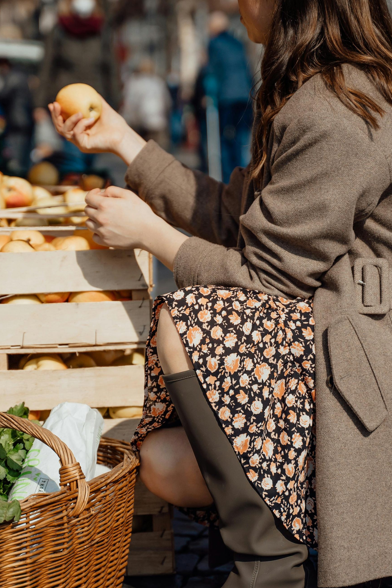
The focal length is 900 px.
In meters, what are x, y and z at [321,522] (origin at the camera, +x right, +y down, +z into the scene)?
(0.28, 0.50, 1.98)

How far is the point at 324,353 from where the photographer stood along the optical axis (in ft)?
6.62

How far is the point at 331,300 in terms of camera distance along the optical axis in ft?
6.77

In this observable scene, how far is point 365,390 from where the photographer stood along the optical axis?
78.0 inches

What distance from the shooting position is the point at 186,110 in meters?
23.5

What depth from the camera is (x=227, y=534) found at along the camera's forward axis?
2.06 meters

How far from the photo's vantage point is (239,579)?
2088 mm

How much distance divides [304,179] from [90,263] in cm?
78

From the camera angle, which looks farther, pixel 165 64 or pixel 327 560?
pixel 165 64

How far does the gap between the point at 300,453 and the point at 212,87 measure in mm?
8827

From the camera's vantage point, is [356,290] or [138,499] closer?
[356,290]

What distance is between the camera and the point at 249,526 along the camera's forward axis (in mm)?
2034

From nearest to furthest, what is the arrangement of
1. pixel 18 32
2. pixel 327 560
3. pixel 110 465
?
1. pixel 327 560
2. pixel 110 465
3. pixel 18 32

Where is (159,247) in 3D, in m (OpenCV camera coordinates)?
(-0.09, -0.12, 2.27)

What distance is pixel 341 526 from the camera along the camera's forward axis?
1963mm

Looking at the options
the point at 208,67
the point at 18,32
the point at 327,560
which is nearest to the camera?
the point at 327,560

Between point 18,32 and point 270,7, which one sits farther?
point 18,32

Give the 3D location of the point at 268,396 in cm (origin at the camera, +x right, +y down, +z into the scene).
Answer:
(16, 23, 201)

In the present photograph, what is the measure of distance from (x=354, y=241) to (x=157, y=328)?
502mm

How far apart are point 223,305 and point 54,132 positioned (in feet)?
42.4

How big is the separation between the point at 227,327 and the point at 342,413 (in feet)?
1.05

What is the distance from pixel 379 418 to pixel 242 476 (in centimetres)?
33

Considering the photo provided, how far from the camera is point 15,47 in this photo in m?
12.3
